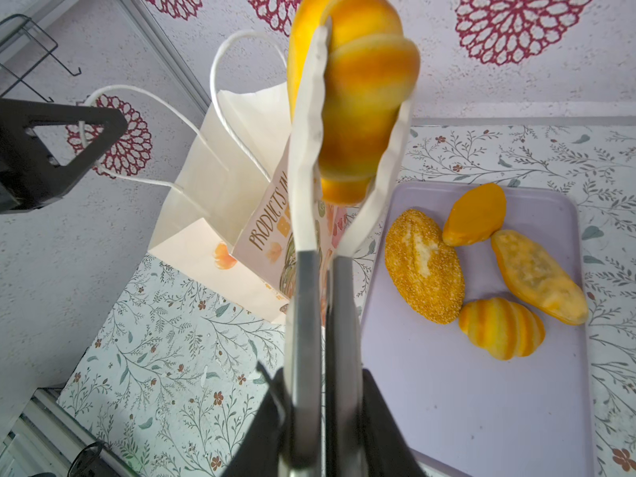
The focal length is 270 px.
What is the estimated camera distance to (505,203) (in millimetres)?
382

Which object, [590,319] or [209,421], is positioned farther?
[209,421]

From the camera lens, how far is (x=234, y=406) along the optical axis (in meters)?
0.425

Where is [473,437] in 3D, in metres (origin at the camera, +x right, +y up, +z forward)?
(0.183, -0.219, 0.314)

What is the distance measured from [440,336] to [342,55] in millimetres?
373

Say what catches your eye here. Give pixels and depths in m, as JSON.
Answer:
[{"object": "tray", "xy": [482, 412], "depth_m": 0.320}]

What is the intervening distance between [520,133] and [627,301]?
0.957 feet

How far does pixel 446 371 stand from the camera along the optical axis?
35.1 centimetres

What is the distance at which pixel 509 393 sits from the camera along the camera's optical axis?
0.320 meters

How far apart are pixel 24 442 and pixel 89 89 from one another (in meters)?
0.655

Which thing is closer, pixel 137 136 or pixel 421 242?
pixel 421 242

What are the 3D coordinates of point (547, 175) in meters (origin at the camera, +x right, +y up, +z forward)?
(0.373, 0.096, 0.421)

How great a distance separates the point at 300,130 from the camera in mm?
91

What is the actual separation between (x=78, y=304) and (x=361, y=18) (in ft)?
2.569

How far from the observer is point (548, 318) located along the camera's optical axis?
1.111 ft

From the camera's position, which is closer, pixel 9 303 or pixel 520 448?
pixel 520 448

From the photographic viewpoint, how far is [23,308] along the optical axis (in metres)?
0.534

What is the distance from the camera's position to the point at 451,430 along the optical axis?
1.061 feet
